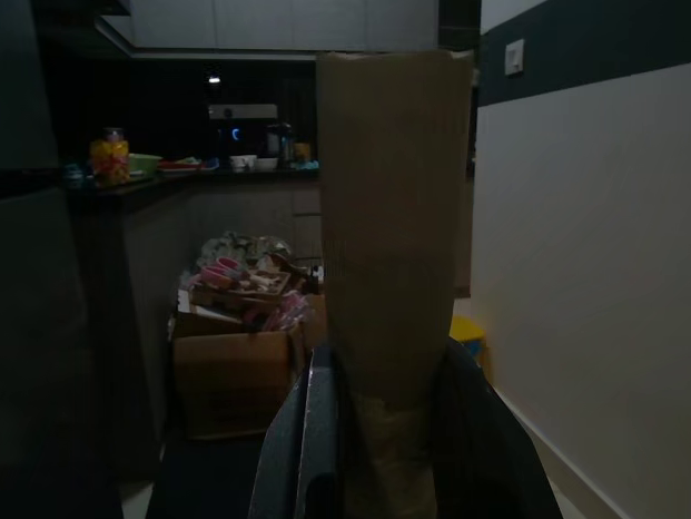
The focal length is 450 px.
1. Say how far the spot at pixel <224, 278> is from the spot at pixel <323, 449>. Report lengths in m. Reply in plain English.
The vector from the spot at pixel <224, 278> to the spot at pixel <323, 449> has a length of 1.298 m.
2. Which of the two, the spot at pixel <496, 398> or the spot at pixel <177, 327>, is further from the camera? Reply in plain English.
In terms of distance to the camera, between the spot at pixel <496, 398> and the spot at pixel <177, 327> the larger belongs to the spot at pixel <177, 327>.
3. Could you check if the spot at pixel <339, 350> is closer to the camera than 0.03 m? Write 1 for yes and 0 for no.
0
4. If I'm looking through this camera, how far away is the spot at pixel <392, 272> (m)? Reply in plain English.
Seen from the camera, the spot at pixel <392, 272> lies at a depth of 0.075 m.
